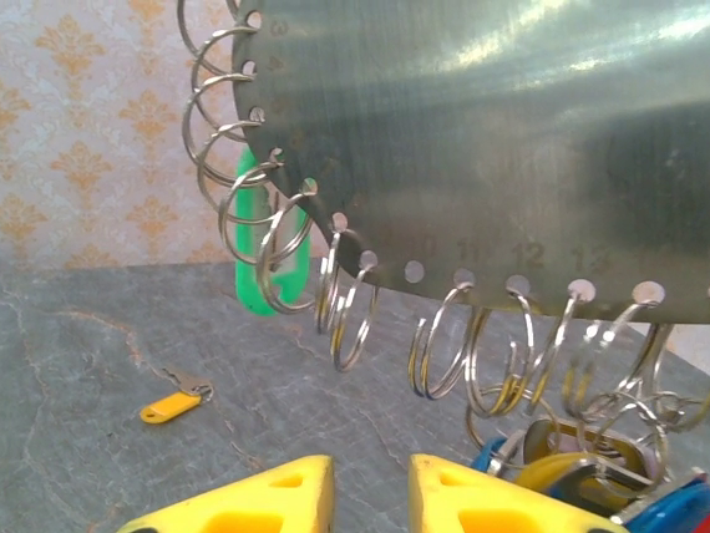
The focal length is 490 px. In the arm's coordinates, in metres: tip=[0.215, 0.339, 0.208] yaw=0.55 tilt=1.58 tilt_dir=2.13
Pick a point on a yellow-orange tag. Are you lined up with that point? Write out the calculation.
Yellow-orange tag: at (171, 406)
Going straight down, the gripper lands: below the image
Error right in the image: about -0.125 m
Error up in the image: about 0.225 m
Image right, in the arm's axes = (cos(yaw), sin(yaw)) = (cos(0.55), sin(0.55)) = (0.853, 0.523)
Image up, in the arm's axes = (-sin(yaw), cos(yaw)) = (-0.523, 0.853)
Move = error right * image right + error up * image up = -0.125 * (0.853, 0.523) + 0.225 * (-0.523, 0.853) = (-0.224, 0.127) m
Target = tip + move = (0.215, 0.339) + (-0.224, 0.127) = (-0.009, 0.466) m
Distance to move = sqrt((-0.224)^2 + 0.127^2) = 0.257 m
Lined up (within 0.02 m)? 0.257 >= 0.02, so no
